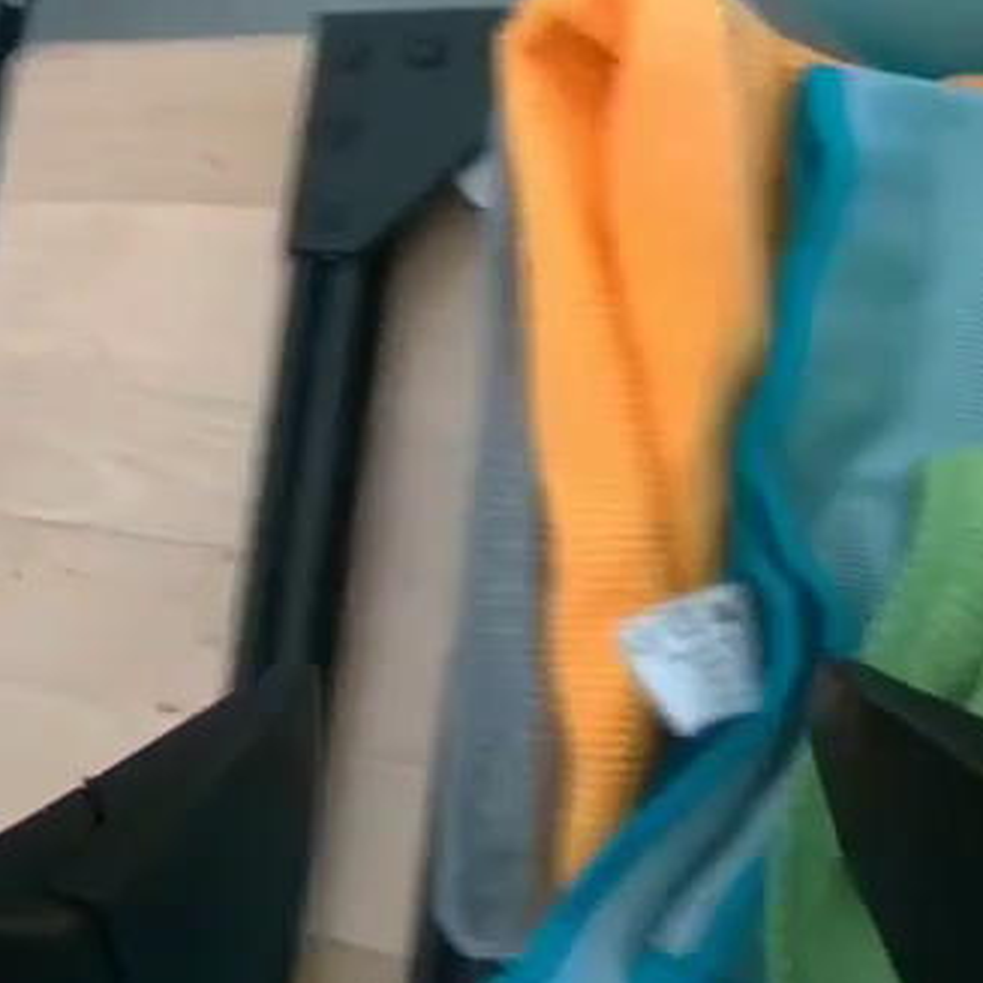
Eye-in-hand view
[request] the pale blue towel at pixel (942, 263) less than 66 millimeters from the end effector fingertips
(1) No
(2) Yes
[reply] 1
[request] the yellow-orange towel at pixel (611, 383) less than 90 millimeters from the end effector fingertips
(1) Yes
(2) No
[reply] 1
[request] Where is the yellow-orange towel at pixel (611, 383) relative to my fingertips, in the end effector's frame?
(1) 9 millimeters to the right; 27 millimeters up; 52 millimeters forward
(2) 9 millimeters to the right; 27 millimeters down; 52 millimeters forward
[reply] 1
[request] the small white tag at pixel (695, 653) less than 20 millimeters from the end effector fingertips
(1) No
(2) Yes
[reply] 1
